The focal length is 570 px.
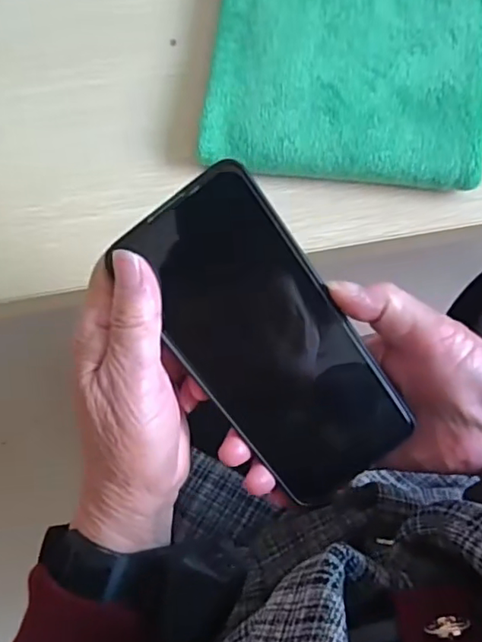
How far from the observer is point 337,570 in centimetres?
19.5

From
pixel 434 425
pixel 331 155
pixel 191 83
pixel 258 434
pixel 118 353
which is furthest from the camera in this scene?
pixel 258 434

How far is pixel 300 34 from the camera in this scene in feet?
1.226

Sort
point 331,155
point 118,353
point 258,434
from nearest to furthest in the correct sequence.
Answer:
point 118,353
point 331,155
point 258,434

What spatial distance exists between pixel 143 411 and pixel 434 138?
9.46 inches

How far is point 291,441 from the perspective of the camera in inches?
18.21

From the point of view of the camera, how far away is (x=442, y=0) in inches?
14.97

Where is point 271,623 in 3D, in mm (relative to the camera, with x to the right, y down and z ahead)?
(11, 109, 190)

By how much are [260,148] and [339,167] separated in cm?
4.8

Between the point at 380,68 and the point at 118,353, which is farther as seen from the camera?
the point at 380,68

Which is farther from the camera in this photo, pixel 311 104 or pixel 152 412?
pixel 311 104

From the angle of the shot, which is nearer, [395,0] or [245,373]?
[395,0]

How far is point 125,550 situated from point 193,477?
190mm

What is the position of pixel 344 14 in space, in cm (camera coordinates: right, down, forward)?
(6.5, -18.5, 37.9)

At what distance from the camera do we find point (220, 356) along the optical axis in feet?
1.553

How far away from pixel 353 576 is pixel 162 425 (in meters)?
0.102

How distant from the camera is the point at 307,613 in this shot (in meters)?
0.183

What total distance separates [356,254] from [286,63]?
1.806 feet

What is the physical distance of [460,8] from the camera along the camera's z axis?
37.8 cm

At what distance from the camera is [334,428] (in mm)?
454

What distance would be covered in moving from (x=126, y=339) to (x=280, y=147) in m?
0.175

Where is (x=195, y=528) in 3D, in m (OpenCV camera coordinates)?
(-0.035, 0.161, 0.421)

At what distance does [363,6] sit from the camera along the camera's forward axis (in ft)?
1.249
